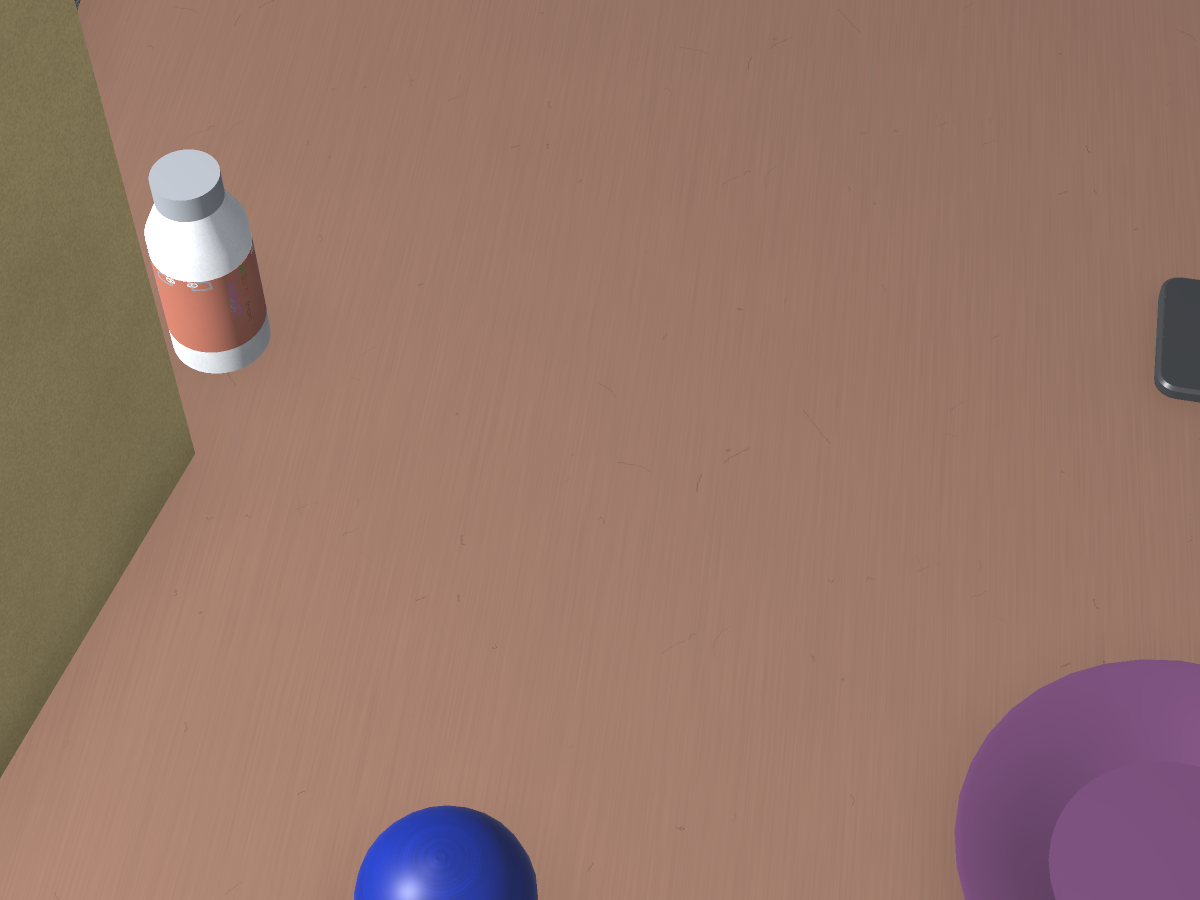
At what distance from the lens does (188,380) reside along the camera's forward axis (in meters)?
0.961

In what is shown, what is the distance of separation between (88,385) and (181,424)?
0.317 ft

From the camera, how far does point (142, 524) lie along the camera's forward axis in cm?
90.3

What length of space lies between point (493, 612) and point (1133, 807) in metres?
0.268

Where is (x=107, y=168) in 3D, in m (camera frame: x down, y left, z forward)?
(-0.104, 0.182, 0.785)

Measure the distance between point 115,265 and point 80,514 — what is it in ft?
0.338

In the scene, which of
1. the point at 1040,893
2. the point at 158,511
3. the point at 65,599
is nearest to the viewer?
the point at 1040,893

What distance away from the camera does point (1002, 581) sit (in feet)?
2.926

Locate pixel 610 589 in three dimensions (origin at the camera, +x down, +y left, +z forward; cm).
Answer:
(5.9, -0.4, 89.1)

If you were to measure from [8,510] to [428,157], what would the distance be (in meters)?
0.336

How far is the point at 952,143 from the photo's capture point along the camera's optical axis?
3.437ft

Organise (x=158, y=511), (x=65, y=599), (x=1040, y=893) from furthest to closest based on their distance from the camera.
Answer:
(x=158, y=511)
(x=65, y=599)
(x=1040, y=893)

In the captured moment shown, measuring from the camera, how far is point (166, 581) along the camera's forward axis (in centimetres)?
89.5

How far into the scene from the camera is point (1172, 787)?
829 mm

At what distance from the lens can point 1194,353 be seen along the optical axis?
0.955 metres

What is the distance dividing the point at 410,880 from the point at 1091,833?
266mm

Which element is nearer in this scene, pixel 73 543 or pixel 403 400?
pixel 73 543

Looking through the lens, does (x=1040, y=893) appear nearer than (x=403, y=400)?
Yes

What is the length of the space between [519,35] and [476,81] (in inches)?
1.58

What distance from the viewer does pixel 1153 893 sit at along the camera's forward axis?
2.631ft

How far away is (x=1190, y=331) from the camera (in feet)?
3.159

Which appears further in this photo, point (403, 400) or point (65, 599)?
point (403, 400)

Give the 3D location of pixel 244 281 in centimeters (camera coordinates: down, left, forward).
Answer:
(-7.4, 15.5, 92.8)
